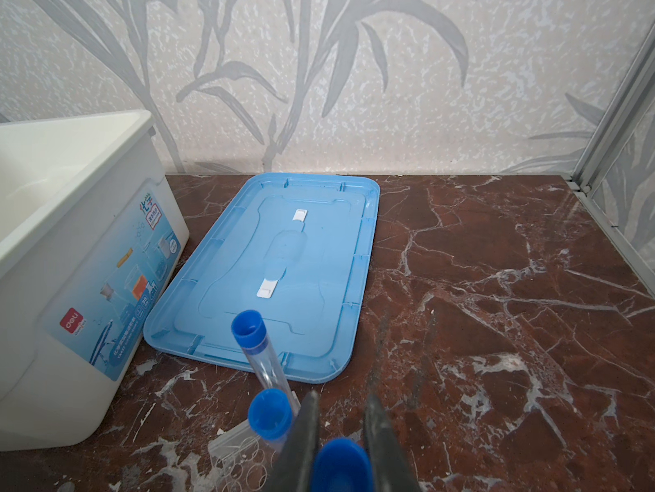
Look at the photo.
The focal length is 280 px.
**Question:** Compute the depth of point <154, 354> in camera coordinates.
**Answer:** 0.320 m

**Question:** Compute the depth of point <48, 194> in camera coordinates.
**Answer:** 0.410 m

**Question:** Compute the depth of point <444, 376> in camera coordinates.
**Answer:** 0.268 m

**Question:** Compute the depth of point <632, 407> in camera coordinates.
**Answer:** 0.233 m

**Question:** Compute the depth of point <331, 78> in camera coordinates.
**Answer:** 0.471 m

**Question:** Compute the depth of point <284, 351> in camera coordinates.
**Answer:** 0.299 m

